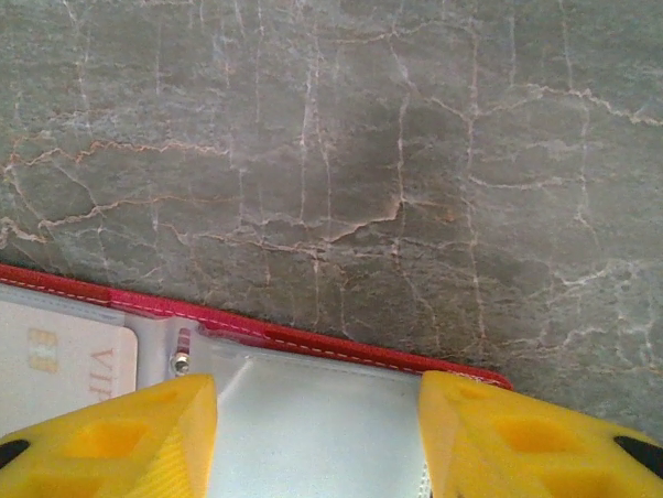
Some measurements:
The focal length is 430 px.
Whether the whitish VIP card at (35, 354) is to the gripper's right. No
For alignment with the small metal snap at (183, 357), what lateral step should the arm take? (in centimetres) 3.4 centimetres to the left, roughly.
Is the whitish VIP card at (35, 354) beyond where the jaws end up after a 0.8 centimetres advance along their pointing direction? Yes
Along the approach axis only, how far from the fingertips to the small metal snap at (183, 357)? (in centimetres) The small metal snap at (183, 357): 1.6 centimetres.
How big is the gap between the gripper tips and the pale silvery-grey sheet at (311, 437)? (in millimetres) About 20 millimetres straight-line.
